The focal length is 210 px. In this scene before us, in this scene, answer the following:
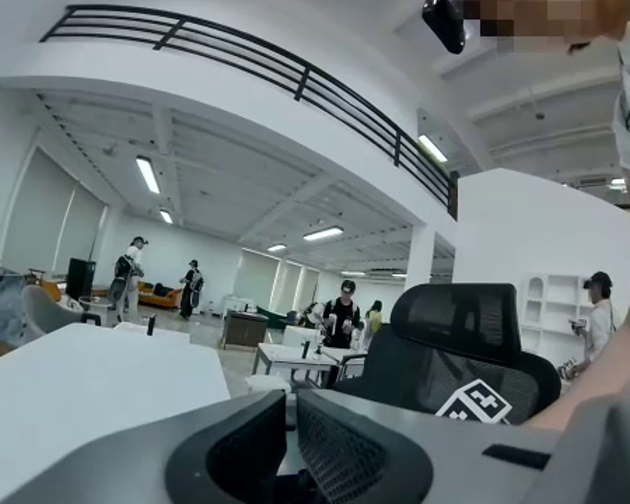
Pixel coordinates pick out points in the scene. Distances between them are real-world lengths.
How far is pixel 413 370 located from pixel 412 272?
2481 mm

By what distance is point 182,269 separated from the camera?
14.807 ft

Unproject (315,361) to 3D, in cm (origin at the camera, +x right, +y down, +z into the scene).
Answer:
(2.3, 95.0, 167.7)

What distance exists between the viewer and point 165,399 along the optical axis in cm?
31.4

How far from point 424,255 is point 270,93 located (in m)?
2.521

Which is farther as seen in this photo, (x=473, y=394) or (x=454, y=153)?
(x=454, y=153)

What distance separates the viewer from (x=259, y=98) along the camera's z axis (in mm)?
1621

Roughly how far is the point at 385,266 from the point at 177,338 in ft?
14.320

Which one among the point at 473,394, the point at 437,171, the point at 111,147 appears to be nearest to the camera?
the point at 473,394

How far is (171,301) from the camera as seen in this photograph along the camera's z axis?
4.436m

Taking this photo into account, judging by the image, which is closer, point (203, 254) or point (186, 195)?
point (186, 195)

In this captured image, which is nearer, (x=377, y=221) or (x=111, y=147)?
(x=111, y=147)

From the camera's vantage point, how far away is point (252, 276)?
4905mm

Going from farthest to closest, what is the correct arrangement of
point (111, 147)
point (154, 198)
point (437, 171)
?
point (154, 198) > point (437, 171) > point (111, 147)

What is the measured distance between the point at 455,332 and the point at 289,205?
10.478 ft

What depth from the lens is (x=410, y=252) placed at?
2846 mm

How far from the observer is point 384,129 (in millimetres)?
2685

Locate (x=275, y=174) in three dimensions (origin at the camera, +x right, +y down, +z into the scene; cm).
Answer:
(-52.2, -106.9, 282.4)

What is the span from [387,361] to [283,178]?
2782 millimetres

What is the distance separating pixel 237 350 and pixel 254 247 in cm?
260.8

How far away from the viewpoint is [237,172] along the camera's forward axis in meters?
2.923

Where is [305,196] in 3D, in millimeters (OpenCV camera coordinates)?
(-118, -772, 2954)

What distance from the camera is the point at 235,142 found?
224.7cm
